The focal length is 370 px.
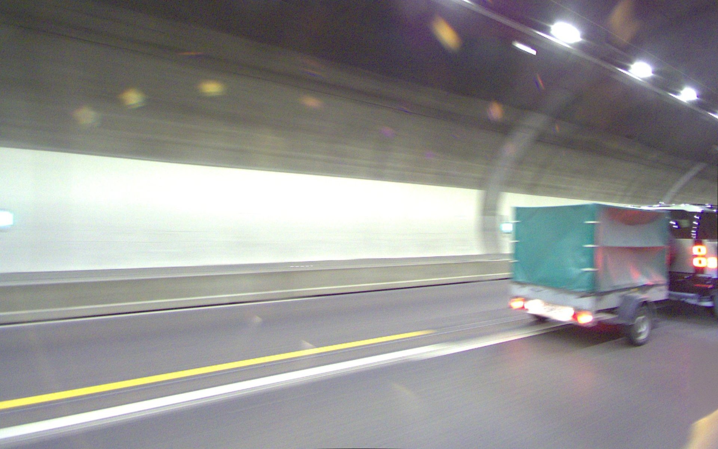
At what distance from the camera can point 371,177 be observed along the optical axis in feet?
46.7

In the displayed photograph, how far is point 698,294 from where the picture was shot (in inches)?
208

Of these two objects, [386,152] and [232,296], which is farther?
[386,152]

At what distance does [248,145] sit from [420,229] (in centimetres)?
789

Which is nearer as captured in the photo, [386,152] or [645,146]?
[386,152]

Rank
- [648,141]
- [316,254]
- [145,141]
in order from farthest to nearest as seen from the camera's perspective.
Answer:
1. [648,141]
2. [316,254]
3. [145,141]

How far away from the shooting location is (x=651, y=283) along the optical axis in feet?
18.1

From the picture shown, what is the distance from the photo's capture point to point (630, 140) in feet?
66.8

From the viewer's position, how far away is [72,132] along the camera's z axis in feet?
30.8

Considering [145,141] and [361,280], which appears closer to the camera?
[361,280]

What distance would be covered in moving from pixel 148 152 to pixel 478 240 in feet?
32.1

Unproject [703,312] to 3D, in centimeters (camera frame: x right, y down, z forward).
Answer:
(492, 118, 530)

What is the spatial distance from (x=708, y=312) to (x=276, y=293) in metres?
6.88

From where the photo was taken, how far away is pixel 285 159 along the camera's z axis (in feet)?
40.4

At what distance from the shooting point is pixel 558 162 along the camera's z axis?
1936 centimetres

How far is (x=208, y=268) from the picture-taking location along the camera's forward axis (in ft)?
36.8

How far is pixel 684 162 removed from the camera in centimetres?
2532

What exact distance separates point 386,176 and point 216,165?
250 inches

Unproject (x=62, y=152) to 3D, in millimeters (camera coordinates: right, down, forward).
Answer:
(-7684, -1846, 9451)

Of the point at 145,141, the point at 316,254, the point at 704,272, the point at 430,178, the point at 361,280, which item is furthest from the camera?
the point at 430,178

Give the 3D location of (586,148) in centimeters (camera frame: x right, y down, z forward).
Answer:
(1179, -395, 1928)

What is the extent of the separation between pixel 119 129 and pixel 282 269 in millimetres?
5887

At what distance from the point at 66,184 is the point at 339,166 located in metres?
7.97
